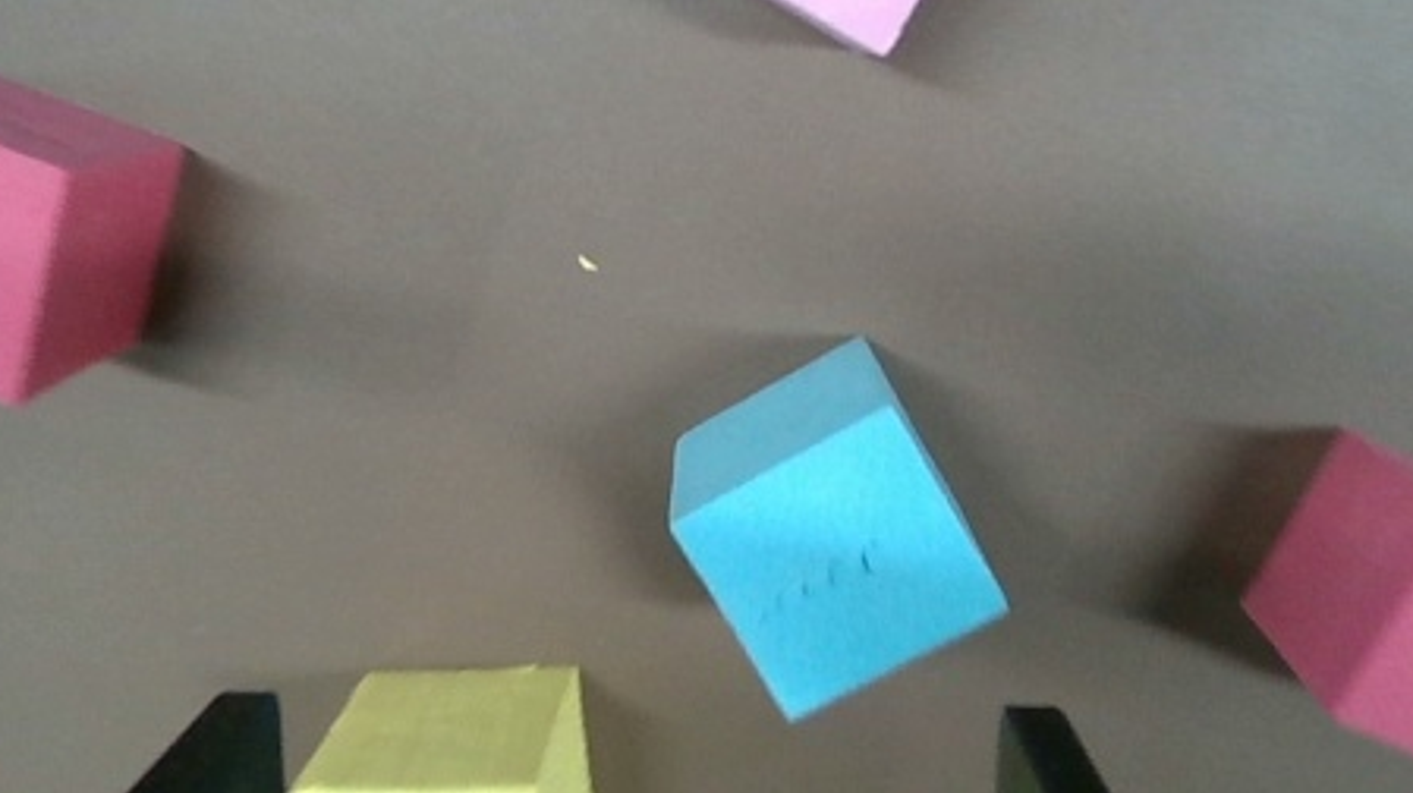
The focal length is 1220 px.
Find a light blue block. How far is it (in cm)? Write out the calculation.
Position in the image: (822, 530)
Edges: (750, 399), (895, 667)
Size in pixels = √((895 - 750)² + (667 - 399)²) = 305 px
Physical size ≈ 7.8 cm
Distance = focal length × physical size / size in pixels = 1220 × 7.8 / 305 = 31.2 cm
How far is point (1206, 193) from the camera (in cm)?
32.3
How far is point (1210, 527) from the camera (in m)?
0.345
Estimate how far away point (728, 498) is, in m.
0.282
